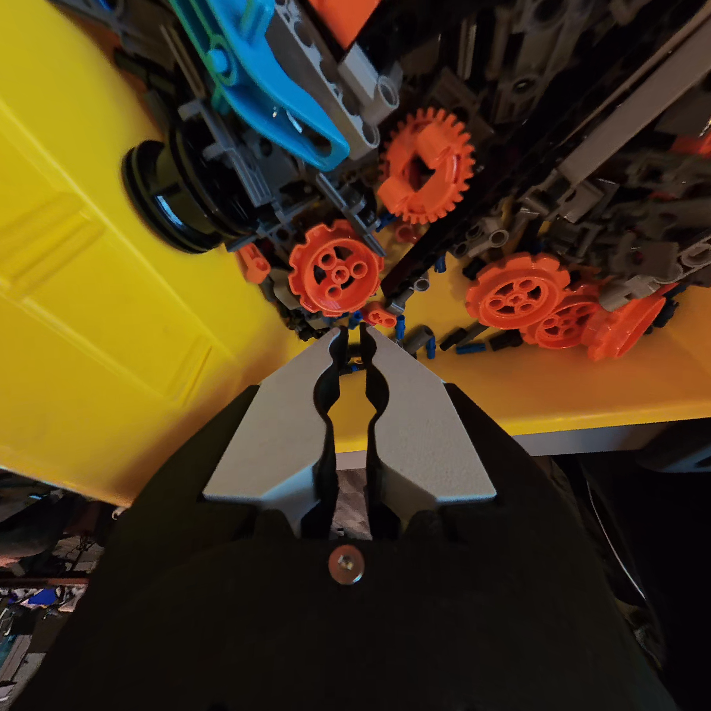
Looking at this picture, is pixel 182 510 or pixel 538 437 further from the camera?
pixel 538 437

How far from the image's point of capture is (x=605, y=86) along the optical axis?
0.224 feet

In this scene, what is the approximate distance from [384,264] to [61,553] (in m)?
4.025

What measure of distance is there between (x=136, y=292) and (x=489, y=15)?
0.107 meters

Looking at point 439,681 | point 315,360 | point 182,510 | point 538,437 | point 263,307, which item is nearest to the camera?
point 439,681

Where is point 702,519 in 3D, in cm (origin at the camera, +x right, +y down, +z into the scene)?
(38.5, 18.2, 33.3)

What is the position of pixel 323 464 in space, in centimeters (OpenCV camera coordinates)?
(-0.8, 2.6, 7.2)

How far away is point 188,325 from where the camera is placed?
96 mm

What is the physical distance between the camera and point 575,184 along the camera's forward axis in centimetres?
9.0

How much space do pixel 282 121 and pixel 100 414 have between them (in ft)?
0.268

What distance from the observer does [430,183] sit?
0.087 m

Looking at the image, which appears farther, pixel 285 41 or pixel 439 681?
pixel 285 41

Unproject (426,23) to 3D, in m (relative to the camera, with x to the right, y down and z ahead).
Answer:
(0.015, -0.071, 0.064)

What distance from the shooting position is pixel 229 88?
2.54 inches

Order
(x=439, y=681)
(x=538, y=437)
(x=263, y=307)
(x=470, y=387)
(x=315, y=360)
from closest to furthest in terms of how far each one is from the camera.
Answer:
(x=439, y=681) < (x=315, y=360) < (x=263, y=307) < (x=470, y=387) < (x=538, y=437)

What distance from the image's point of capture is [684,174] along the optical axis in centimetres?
8.1

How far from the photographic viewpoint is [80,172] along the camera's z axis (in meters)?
0.070

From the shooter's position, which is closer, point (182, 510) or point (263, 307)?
point (182, 510)

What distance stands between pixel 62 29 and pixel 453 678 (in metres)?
0.144

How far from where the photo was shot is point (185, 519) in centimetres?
6.1

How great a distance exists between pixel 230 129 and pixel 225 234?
0.026 metres

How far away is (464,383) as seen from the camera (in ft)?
0.537

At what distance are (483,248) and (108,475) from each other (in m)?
0.140
